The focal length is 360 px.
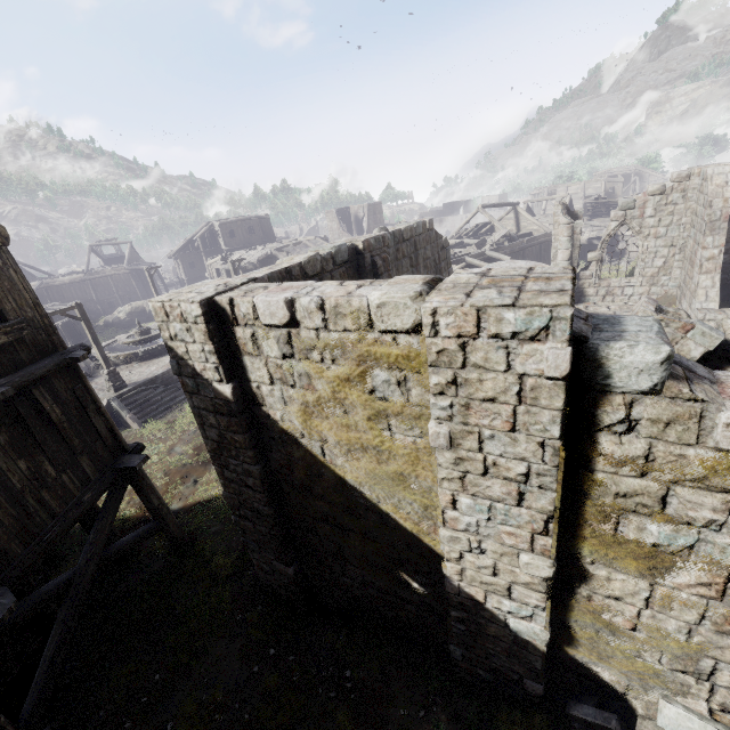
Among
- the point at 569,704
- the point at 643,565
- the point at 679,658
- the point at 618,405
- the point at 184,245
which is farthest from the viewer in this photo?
the point at 184,245

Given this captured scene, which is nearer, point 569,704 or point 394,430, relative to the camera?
point 394,430

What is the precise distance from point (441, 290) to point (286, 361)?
8.37ft

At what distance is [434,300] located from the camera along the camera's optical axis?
11.6 ft

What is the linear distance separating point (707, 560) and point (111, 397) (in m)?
22.1

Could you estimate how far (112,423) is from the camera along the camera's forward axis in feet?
28.8

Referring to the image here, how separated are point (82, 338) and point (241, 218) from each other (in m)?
21.1

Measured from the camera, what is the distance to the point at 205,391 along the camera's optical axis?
6.18 m

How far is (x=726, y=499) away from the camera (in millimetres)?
3357

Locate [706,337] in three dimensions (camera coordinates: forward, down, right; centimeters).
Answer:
(655, -50, 613)

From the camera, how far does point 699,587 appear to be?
386 cm

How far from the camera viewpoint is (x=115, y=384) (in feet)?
63.1

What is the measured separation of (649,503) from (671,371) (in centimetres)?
141

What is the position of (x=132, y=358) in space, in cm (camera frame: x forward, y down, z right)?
(2316, -40, -1473)

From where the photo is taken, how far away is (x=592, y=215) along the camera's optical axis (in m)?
44.2

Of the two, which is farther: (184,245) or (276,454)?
(184,245)

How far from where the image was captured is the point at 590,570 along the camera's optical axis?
440 centimetres

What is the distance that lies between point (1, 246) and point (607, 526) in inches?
421

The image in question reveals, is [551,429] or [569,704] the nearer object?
[551,429]

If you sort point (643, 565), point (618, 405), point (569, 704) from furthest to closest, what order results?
point (569, 704) → point (643, 565) → point (618, 405)

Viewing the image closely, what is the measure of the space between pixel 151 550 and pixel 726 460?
44.8 feet

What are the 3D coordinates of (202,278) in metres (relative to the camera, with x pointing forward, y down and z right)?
(51.47, -12.14, -22.92)

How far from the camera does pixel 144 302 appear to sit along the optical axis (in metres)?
40.0
